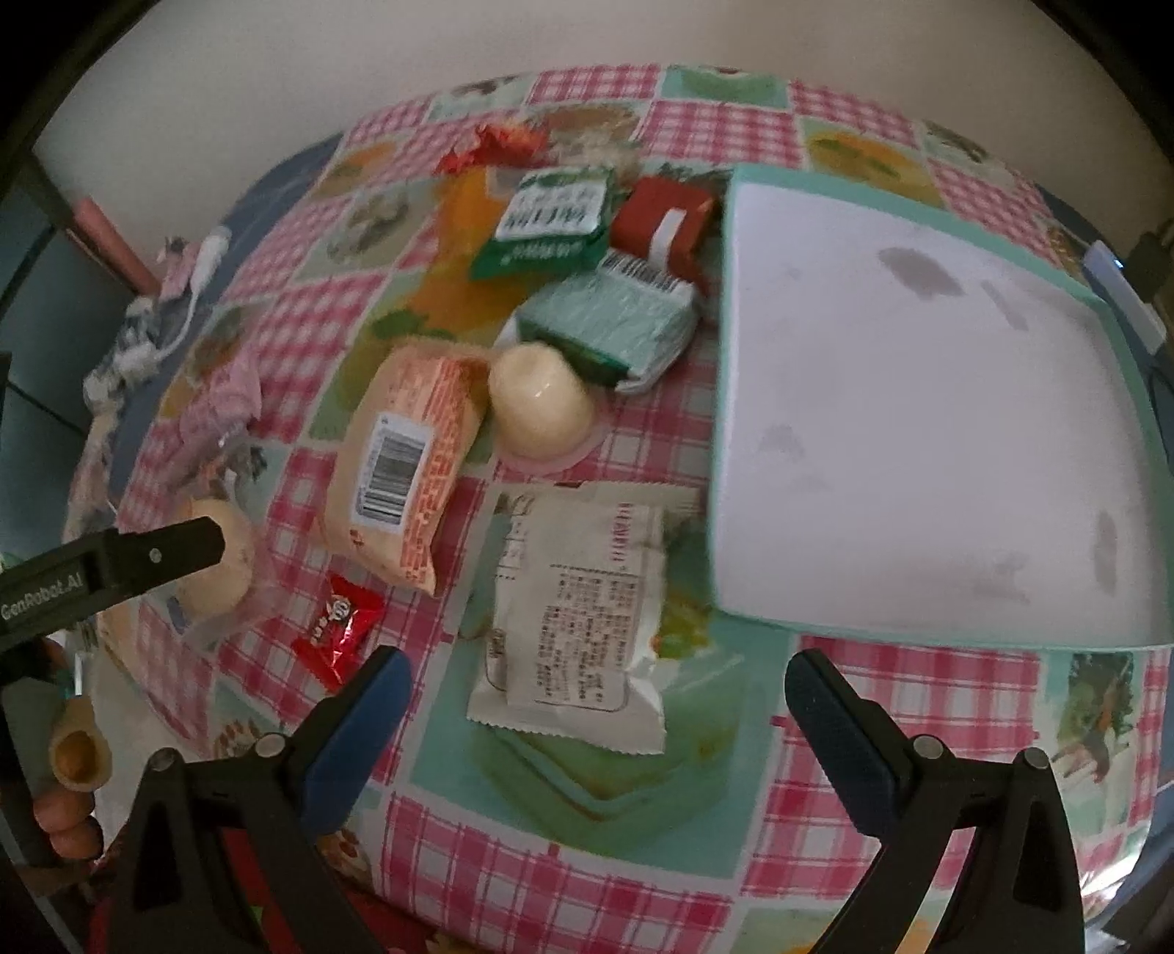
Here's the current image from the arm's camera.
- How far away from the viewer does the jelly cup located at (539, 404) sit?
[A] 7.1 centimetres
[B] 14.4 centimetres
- [B]
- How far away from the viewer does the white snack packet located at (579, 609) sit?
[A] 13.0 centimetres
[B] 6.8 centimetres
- [A]
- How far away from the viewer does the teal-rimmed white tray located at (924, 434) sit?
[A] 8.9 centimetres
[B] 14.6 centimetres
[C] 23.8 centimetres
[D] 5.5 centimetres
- [B]
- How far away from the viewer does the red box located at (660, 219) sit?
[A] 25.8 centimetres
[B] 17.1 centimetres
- [B]
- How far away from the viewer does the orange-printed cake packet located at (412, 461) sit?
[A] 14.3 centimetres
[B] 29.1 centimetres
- [A]
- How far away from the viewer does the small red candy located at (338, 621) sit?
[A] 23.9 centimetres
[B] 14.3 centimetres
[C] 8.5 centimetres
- [B]
